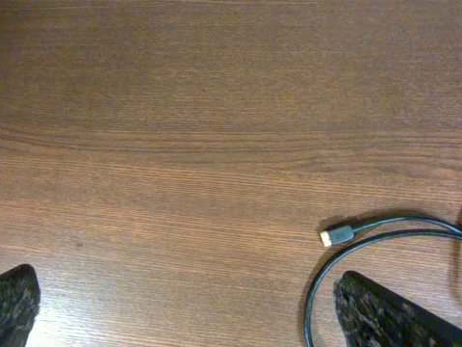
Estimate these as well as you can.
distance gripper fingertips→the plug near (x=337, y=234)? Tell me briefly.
About 21.5 cm from the plug near (x=337, y=234).
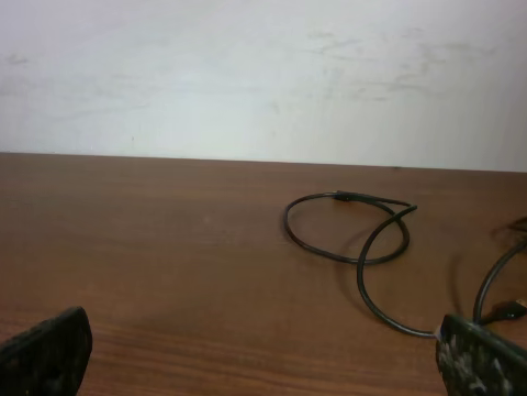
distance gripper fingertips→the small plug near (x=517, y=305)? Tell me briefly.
About 32.6 cm from the small plug near (x=517, y=305).
